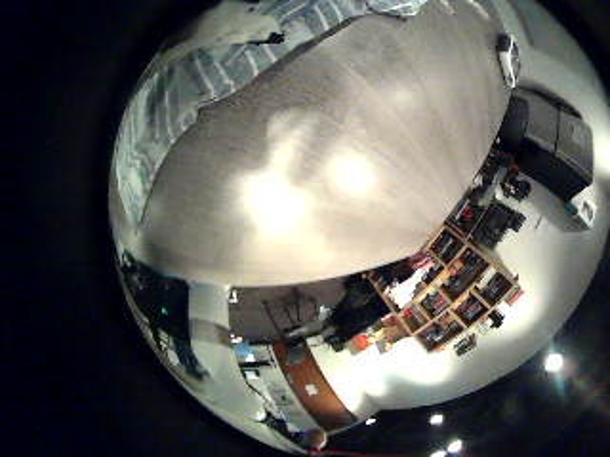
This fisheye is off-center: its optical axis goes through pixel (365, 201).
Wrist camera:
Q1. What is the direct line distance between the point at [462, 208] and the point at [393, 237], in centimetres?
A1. ~168.2 centimetres

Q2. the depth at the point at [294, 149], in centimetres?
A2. ~11.6 centimetres

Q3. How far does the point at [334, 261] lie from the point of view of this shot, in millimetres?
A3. ~237 millimetres

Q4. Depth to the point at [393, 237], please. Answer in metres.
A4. ~0.302 metres

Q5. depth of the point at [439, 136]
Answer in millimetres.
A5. ~209 millimetres

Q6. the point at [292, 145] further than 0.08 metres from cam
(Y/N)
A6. Y

